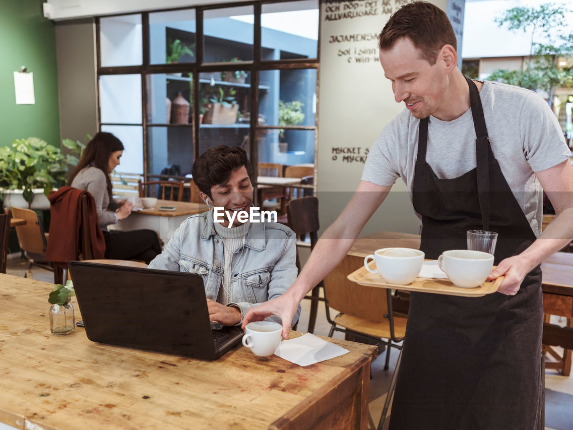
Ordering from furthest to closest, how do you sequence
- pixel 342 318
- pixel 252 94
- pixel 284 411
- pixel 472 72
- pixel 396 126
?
pixel 472 72
pixel 252 94
pixel 342 318
pixel 396 126
pixel 284 411

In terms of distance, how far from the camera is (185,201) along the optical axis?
6101 millimetres

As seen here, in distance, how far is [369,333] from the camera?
2638mm

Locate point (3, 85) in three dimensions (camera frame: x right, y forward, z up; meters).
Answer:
(-3.06, 5.90, 1.40)

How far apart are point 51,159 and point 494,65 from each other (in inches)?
321

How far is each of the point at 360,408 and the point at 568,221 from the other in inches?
26.3

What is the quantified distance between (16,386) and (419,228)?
12.7ft

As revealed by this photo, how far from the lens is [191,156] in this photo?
19.2 feet

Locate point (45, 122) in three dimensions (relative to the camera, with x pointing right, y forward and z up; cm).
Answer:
(-284, 641, 108)

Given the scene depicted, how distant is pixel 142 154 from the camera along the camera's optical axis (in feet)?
20.3

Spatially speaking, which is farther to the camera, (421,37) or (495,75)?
(495,75)

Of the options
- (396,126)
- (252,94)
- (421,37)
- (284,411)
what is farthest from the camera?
(252,94)

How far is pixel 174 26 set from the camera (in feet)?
18.7

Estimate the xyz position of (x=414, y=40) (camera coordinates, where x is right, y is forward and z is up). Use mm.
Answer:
(301, 1267, 411)

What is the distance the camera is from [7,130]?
5.98 meters

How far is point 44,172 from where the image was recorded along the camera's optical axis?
585 centimetres

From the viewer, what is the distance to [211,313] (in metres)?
1.47

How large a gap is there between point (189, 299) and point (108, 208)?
10.3 feet

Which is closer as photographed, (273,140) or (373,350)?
(373,350)

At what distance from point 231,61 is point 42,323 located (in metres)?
4.21

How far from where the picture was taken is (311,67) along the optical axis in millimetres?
4970

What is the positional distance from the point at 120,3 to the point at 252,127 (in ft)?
6.64

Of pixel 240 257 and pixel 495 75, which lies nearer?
pixel 240 257
